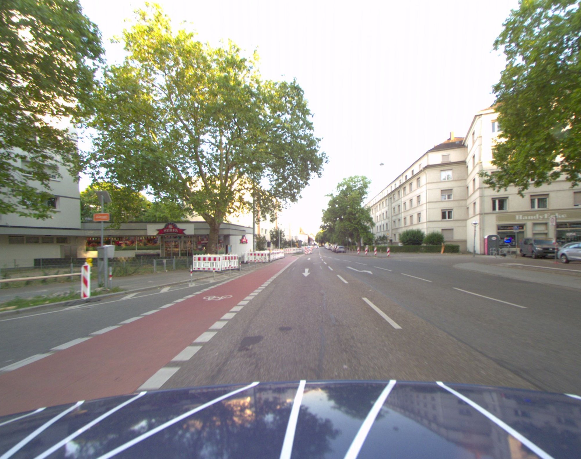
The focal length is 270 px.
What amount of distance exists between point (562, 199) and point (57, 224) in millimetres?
49984

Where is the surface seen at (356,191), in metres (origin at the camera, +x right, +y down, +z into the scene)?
(13.71, -7.56, 54.24)

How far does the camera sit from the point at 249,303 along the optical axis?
795 centimetres

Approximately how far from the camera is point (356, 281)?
11.4 m

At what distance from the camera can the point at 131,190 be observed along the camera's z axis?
24633 millimetres

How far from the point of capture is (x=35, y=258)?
77.6 ft

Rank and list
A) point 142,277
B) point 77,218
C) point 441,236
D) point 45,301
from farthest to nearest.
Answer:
point 441,236
point 77,218
point 142,277
point 45,301

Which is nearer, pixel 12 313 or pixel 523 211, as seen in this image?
pixel 12 313

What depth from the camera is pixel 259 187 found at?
27635 millimetres

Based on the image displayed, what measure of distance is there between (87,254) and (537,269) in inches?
1422

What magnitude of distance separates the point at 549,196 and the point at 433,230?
1431 cm

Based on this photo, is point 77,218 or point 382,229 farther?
point 382,229

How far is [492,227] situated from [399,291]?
93.7ft

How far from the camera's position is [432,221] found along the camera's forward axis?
132 ft

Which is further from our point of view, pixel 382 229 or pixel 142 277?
pixel 382 229

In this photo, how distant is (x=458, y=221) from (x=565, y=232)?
12.6 metres

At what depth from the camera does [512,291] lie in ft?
29.0

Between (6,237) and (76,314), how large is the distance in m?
22.2

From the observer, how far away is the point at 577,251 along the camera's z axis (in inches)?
650

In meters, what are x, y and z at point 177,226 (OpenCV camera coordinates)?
(-10.76, -0.19, 26.29)

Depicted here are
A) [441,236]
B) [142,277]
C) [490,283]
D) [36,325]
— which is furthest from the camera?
[441,236]

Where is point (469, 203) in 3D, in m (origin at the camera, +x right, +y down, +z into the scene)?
(25.63, -3.69, 36.93)

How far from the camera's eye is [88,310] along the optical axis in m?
8.09
